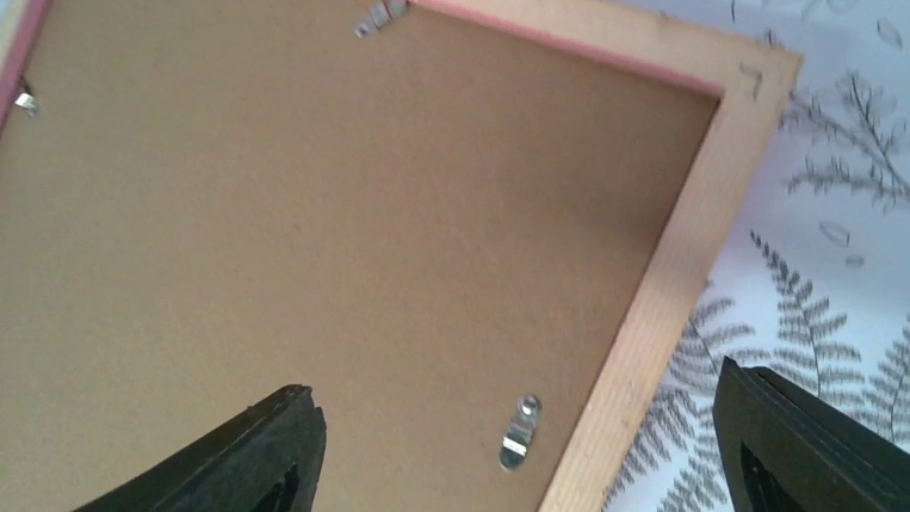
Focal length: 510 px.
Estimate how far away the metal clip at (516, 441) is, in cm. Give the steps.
Physical size ≈ 2.6 cm
Opposite edges: (505, 469), (535, 397)
Size in pixels = √((535 - 505)² + (469 - 397)²) = 78 px
Depth = focal length × physical size / size in pixels = 510 × 2.6 / 78 = 17.0 cm
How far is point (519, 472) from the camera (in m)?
0.17
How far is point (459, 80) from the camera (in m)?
0.18
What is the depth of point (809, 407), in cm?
7.4
